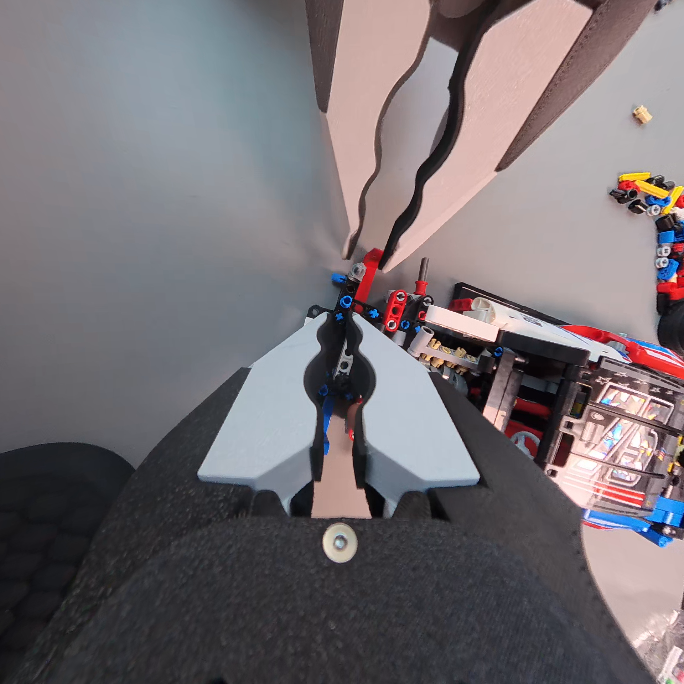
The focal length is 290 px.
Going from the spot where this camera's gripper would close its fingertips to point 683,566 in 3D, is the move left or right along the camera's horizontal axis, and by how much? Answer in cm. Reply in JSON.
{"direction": "right", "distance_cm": 30.4}

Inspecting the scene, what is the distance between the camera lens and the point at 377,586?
0.045 meters

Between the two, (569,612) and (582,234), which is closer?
(569,612)

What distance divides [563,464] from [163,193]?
0.245 metres

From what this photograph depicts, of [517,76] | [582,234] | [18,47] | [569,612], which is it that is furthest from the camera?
[582,234]

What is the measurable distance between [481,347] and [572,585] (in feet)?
0.409

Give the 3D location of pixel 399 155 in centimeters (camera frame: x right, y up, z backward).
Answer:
(3.5, 11.5, -17.7)

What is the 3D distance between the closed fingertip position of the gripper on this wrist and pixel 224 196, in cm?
9.4

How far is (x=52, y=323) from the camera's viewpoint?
15.1 cm

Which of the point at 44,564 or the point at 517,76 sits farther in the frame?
the point at 44,564

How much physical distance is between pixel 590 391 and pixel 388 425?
120 millimetres

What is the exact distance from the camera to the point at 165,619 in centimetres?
4.1

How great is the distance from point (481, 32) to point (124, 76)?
17.1 cm

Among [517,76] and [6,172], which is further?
[6,172]

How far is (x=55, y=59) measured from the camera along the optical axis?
14.1cm

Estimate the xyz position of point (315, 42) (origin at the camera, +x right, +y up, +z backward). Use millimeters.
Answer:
(-8, 92, -88)

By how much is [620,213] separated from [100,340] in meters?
0.352

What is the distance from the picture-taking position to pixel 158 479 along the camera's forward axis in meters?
0.063

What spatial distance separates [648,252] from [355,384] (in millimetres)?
265

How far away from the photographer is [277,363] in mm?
98

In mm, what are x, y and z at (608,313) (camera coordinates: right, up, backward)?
(200, 22, -216)

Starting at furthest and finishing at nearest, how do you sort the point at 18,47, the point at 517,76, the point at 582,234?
the point at 582,234 > the point at 18,47 > the point at 517,76

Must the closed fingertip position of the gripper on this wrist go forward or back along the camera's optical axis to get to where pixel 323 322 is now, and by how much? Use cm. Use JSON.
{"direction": "back", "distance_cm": 3.1}

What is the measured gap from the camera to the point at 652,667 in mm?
239

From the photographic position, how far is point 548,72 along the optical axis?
0.280 ft

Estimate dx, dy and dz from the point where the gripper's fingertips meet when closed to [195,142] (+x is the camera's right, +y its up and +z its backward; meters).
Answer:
(-0.080, 0.094, -0.003)

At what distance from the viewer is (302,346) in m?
0.107
